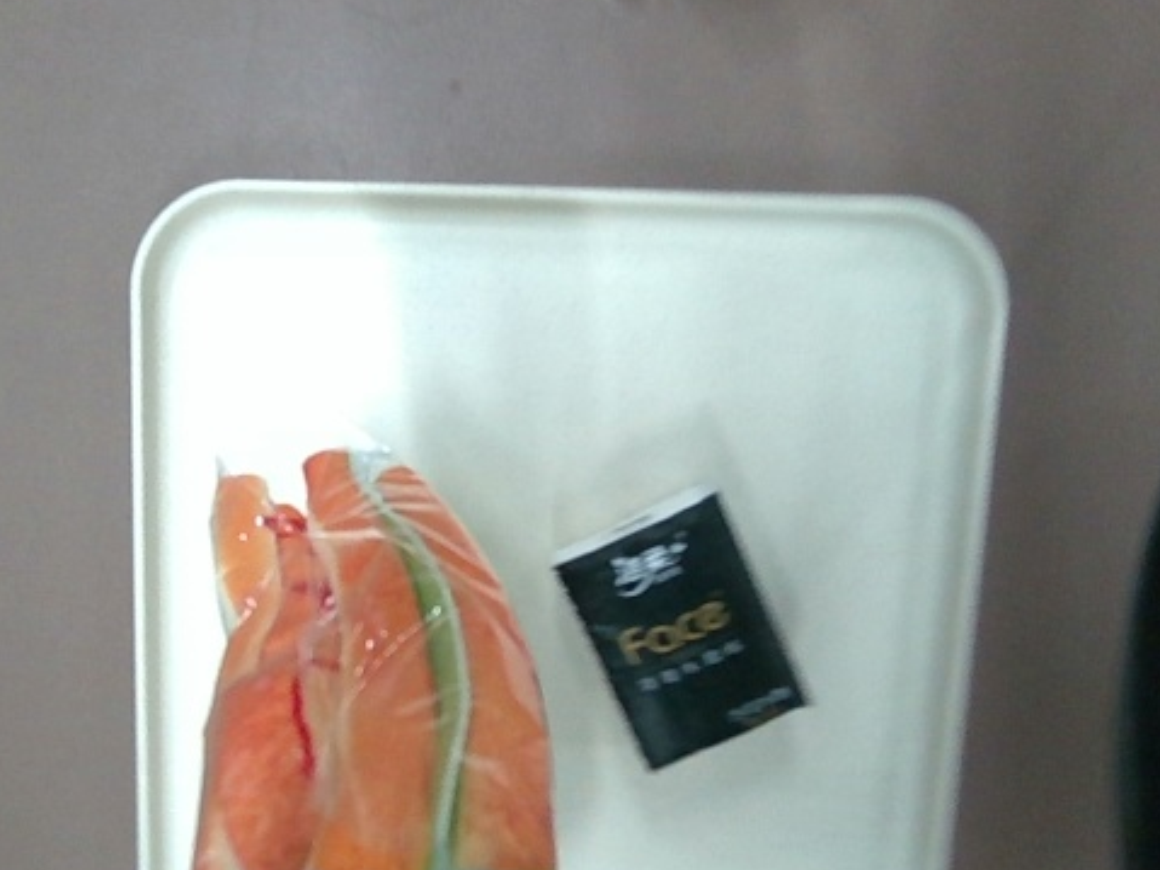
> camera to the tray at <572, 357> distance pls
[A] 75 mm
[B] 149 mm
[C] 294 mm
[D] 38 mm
[C] 294 mm
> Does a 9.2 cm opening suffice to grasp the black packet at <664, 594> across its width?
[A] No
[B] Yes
[B] Yes
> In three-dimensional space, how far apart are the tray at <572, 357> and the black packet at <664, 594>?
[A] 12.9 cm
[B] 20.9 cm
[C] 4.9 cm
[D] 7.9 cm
[D] 7.9 cm
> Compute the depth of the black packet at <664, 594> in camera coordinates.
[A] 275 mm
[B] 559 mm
[A] 275 mm
